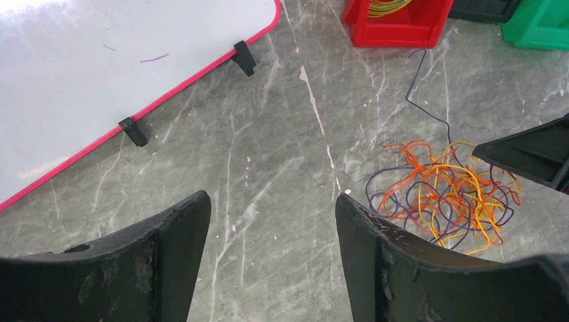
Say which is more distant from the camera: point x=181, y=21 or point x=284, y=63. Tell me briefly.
Point x=284, y=63, by depth.
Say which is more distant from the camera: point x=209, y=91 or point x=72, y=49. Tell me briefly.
Point x=209, y=91, by depth.
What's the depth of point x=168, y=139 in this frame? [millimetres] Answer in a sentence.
Point x=168, y=139 sits about 341 millimeters away.
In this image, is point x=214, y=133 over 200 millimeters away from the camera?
yes
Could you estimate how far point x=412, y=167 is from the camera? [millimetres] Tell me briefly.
Estimated at 383 millimeters.
